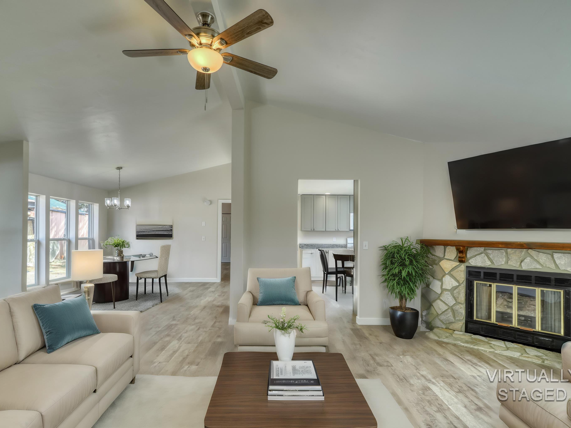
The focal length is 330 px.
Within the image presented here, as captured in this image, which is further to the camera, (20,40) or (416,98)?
(416,98)

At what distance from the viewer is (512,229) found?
150 inches

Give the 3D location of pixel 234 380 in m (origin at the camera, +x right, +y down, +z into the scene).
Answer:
(-0.32, 1.07, 2.10)

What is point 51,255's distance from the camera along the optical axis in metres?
6.07

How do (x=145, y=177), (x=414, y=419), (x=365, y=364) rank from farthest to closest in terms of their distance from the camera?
(x=145, y=177), (x=365, y=364), (x=414, y=419)

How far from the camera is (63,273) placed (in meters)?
6.41

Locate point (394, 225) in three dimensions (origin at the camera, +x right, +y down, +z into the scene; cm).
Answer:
(154, 16, 471)

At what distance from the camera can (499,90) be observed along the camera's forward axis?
288 centimetres

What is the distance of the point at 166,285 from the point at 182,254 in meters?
1.61

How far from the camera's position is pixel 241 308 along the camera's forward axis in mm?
3293

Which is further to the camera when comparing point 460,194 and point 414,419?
point 460,194

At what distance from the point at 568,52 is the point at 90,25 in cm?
336

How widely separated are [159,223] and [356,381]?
6.30 meters

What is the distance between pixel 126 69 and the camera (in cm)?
307

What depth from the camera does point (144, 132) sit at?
4.75 meters

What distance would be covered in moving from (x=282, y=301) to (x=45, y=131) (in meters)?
3.54

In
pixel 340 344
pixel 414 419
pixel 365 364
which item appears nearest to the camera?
pixel 414 419

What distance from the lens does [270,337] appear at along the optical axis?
3.12m

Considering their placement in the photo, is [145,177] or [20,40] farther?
[145,177]

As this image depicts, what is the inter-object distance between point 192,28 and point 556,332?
469 centimetres

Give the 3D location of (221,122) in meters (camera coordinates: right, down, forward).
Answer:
(-1.01, -1.46, 5.21)

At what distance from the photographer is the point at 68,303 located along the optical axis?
2510 mm

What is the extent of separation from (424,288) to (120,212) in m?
6.81
